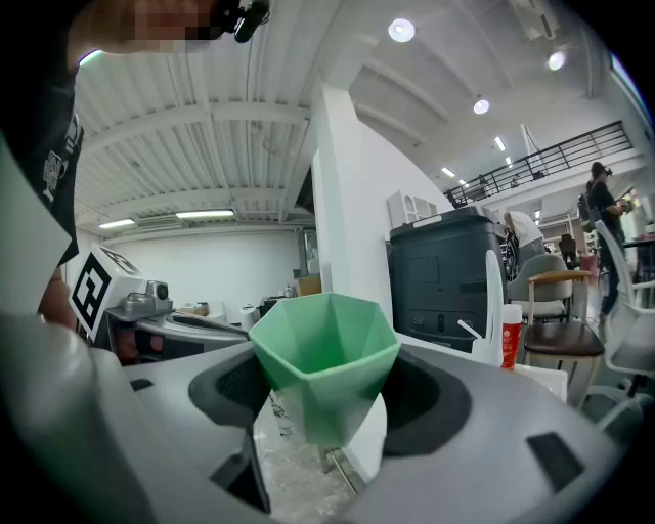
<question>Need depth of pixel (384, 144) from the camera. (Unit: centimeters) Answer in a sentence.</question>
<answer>It's 240.2cm away.</answer>
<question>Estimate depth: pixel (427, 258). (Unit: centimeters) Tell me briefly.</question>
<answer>About 64.8cm from the camera.</answer>
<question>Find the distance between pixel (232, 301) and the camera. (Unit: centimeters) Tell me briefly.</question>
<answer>Maybe 341.8cm.</answer>
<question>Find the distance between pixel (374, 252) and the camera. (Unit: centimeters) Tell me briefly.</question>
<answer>About 75.6cm.</answer>
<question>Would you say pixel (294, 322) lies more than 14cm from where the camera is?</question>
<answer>no</answer>
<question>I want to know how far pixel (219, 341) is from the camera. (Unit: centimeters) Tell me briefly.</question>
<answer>10.4cm from the camera.</answer>
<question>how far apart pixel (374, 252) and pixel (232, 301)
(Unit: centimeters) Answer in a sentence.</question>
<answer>They're about 382.7cm apart.</answer>
